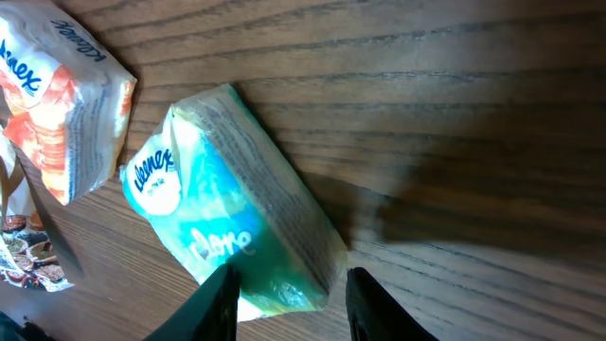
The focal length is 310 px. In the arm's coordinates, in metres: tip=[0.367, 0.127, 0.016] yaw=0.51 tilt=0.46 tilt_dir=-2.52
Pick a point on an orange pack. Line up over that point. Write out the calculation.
Orange pack: pixel (66, 105)
Going straight down, the gripper lands at: (299, 281)
Offset right in the picture ≈ -0.092 m
Offset up in the picture ≈ 0.045 m
Picture right, in the arm's axes = (cos(yaw), sin(yaw)) = (cos(0.51), sin(0.51)) = (0.873, 0.488)
Picture up, in the arm's axes = (-sin(yaw), cos(yaw)) = (-0.488, 0.873)
Move = offset right × picture right + offset up × picture up = -0.092 × (0.873, 0.488) + 0.045 × (-0.488, 0.873) = (-0.102, -0.006) m
Goal = tip + move = (0.367, 0.127) + (-0.102, -0.006) = (0.265, 0.121) m
Distance to move = √((-0.102)² + (-0.006)²) = 0.102 m
Lined up before the move (within 0.02 m)? 0.102 ≥ 0.02, so no
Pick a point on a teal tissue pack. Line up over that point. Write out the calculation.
Teal tissue pack: pixel (228, 203)
Going straight down, the gripper lands at: (299, 281)
Offset right in the picture ≈ -0.018 m
Offset up in the picture ≈ 0.027 m
Picture right, in the arm's axes = (cos(yaw), sin(yaw)) = (cos(0.51), sin(0.51)) = (0.873, 0.488)
Picture up, in the arm's axes = (-sin(yaw), cos(yaw)) = (-0.488, 0.873)
Move = offset right × picture right + offset up × picture up = -0.018 × (0.873, 0.488) + 0.027 × (-0.488, 0.873) = (-0.029, 0.015) m
Goal = tip + move = (0.367, 0.127) + (-0.029, 0.015) = (0.338, 0.142) m
Distance to move = √((-0.029)² + 0.015²) = 0.033 m
Lined up before the move (within 0.02 m)? 0.033 ≥ 0.02, so no
